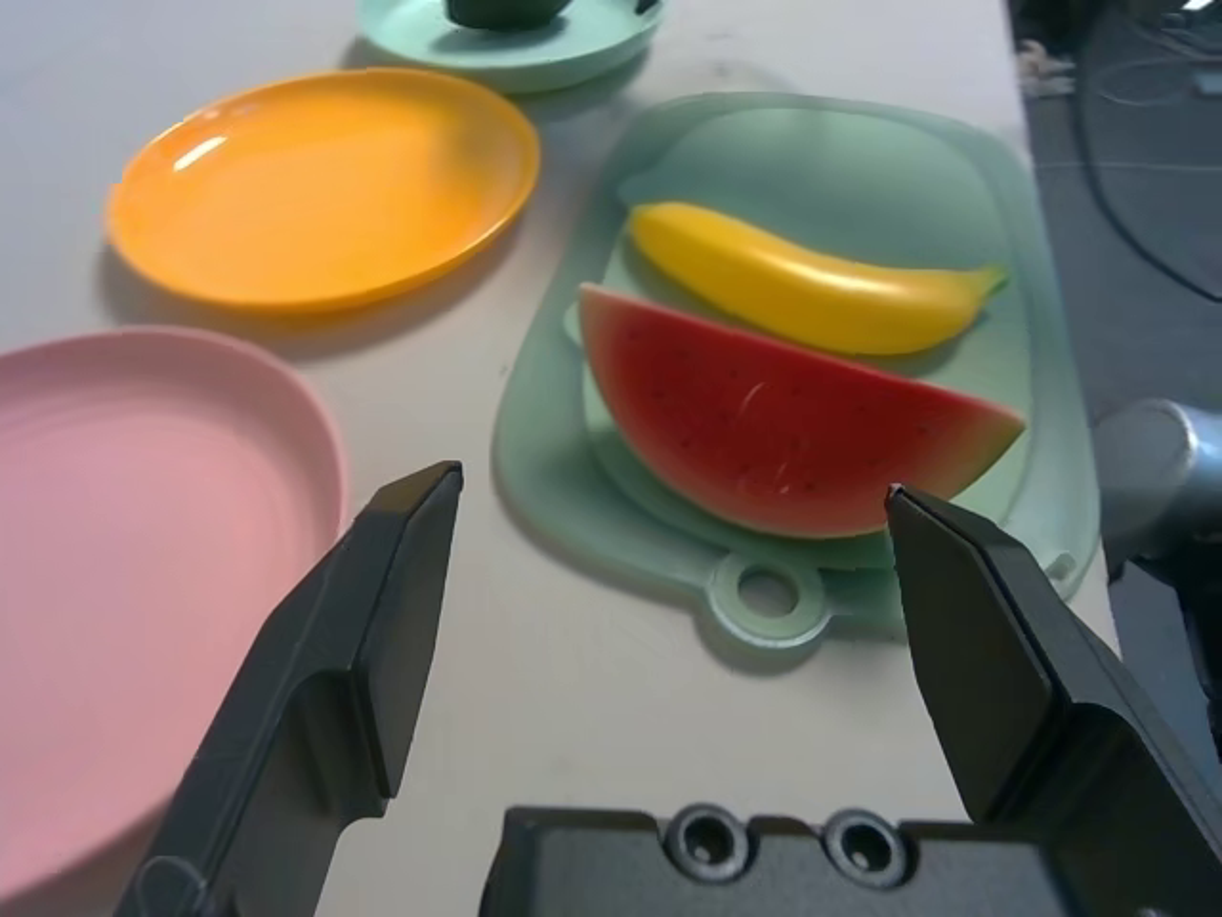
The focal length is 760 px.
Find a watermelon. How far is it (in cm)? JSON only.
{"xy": [787, 438], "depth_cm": 21.1}
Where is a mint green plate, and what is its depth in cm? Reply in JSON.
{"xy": [596, 37], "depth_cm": 48.1}
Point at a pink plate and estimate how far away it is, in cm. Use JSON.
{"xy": [172, 463], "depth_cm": 27.6}
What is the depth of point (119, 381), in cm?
29.0
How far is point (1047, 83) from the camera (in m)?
2.07
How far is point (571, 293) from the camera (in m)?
0.34
